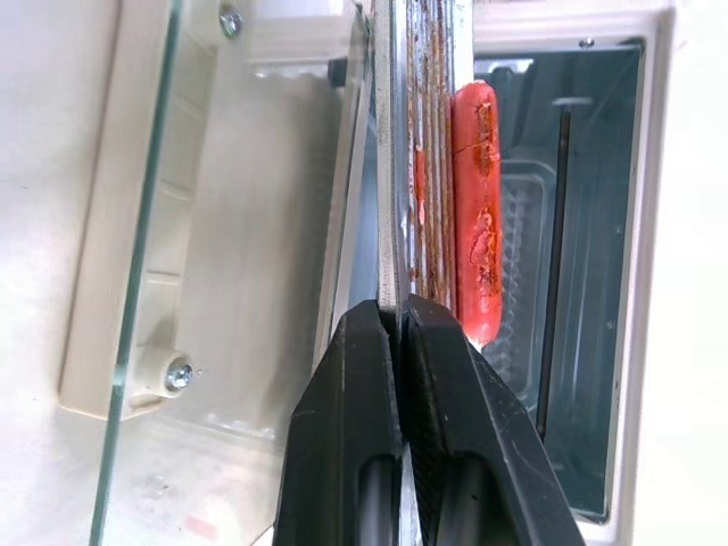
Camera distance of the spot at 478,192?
In camera coordinates, the spot at 478,192 has a depth of 142 millimeters.

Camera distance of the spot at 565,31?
In camera coordinates, the spot at 565,31 has a depth of 258 millimeters.

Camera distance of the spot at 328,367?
In camera coordinates, the spot at 328,367 has a depth of 69 millimeters.

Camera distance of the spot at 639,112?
In camera coordinates, the spot at 639,112 has a depth of 231 millimeters.

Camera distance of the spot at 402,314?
In camera coordinates, the spot at 402,314 has a depth of 81 millimeters.

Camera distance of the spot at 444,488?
In camera coordinates, the spot at 444,488 has a depth of 58 millimeters.

